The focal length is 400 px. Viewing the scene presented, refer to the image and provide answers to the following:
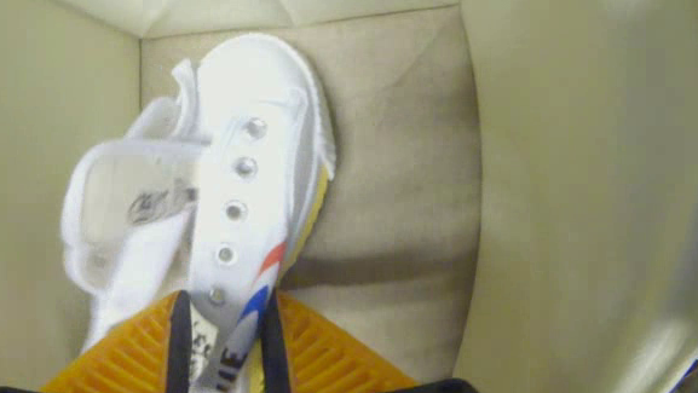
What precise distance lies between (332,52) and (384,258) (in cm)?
12.4

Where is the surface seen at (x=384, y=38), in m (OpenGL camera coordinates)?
(0.021, 0.087, -0.181)

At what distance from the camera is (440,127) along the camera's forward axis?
19.1cm

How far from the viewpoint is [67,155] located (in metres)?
0.136

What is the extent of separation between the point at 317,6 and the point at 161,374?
0.179 m

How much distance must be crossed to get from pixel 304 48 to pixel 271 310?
0.141 m

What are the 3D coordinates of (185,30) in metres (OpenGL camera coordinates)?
(-0.080, 0.098, -0.174)

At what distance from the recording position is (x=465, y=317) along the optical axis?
8.56 inches

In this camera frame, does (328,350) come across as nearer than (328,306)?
Yes

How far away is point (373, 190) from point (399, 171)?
17 mm

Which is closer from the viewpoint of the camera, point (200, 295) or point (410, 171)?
point (200, 295)

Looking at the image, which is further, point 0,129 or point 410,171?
point 410,171

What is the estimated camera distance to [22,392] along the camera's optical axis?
5.7 centimetres

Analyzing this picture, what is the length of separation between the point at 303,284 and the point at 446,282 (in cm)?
8.0

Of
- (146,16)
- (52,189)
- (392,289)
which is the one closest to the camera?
(52,189)

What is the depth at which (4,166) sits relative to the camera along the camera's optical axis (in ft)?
0.336

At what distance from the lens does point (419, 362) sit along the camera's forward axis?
229 mm

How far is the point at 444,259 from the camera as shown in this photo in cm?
20.9

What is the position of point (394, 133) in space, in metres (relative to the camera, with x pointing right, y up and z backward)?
(0.024, 0.035, -0.194)

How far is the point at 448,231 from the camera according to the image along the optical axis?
20.5 centimetres

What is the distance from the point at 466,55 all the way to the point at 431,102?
0.108ft

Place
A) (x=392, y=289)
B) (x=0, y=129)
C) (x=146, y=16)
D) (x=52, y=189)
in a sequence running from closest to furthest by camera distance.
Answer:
(x=0, y=129), (x=52, y=189), (x=146, y=16), (x=392, y=289)

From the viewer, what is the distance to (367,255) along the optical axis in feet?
0.693
